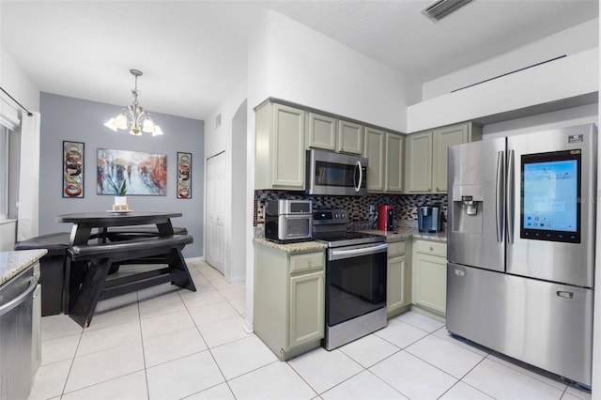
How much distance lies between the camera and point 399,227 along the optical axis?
355 cm

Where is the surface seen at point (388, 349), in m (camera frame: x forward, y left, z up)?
(2.17, -0.74, -1.26)

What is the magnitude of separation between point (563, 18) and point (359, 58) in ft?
5.80

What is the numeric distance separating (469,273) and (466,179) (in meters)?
0.81

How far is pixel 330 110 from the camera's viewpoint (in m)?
2.52

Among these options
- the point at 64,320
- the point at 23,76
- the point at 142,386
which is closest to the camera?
the point at 142,386

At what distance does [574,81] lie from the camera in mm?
2146

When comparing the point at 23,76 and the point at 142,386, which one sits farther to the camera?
the point at 23,76

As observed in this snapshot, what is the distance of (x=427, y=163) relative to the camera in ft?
10.2

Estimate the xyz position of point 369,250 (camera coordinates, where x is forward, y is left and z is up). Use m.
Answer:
(2.35, -0.63, -0.46)

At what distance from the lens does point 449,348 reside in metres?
2.19

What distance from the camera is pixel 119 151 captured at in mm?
4352

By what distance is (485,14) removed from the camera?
223 centimetres

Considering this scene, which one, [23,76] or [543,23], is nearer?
[543,23]

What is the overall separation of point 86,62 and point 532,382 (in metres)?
5.20

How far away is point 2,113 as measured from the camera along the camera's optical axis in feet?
9.25

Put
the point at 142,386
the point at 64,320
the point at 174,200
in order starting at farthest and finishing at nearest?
the point at 174,200
the point at 64,320
the point at 142,386

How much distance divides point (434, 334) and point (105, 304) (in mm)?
3621

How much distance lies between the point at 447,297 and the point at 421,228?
2.84ft

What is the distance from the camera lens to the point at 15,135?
3.31 metres

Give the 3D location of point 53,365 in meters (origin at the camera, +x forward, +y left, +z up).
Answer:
(1.92, 1.85, -1.24)

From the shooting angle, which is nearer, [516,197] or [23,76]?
[516,197]

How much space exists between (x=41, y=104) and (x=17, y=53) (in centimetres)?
123
